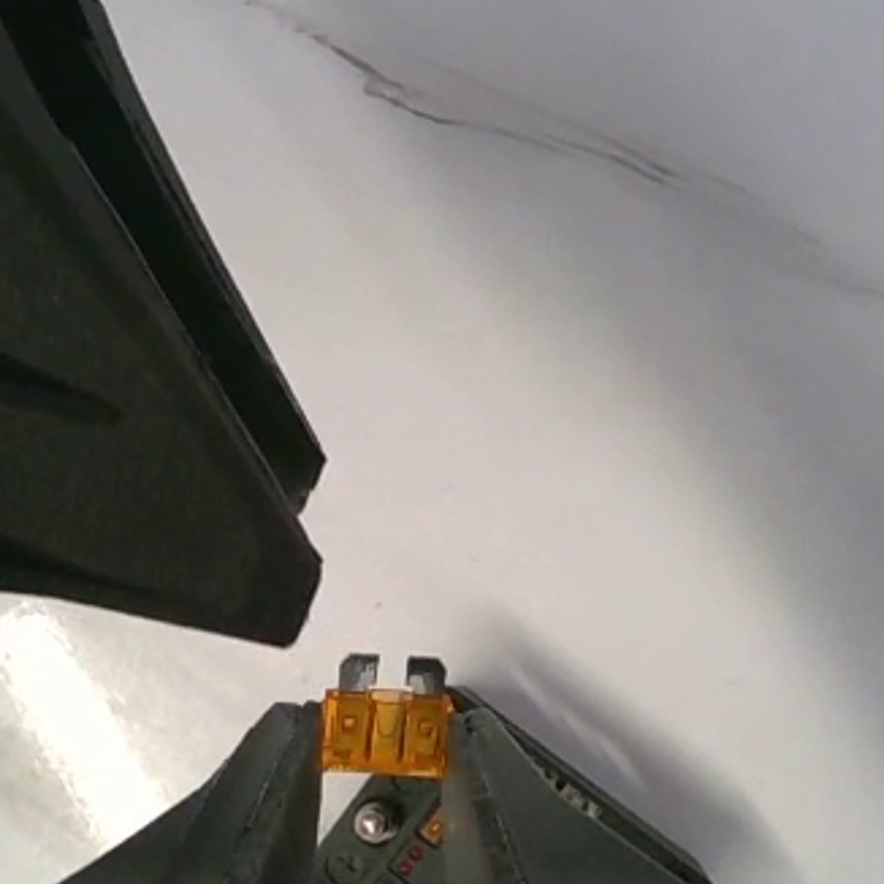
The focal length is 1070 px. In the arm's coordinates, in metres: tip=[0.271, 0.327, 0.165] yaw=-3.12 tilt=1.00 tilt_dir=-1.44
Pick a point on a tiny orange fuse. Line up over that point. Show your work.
Tiny orange fuse: pixel (378, 730)
Where the gripper would land: (360, 730)
Gap right in the picture: about 0.003 m
Gap up in the picture: about 0.000 m
Picture right, in the arm's axes = (cos(yaw), sin(yaw)) = (cos(-3.12), sin(-3.12)) = (-1.000, -0.022)
Picture up, in the arm's axes = (-sin(yaw), cos(yaw)) = (0.022, -1.000)
Move = gap right * picture right + gap up * picture up = 0.003 * (-1.000, -0.022) + 0.000 * (0.022, -1.000) = (-0.003, 0.000) m
Target = tip + move = (0.271, 0.327) + (-0.003, 0.000) = (0.268, 0.327) m
Length of the move = sqrt((-0.003)^2 + 0.000^2) = 0.003 m
Already lined up (within 0.02 m)? 0.003 < 0.02, so yes
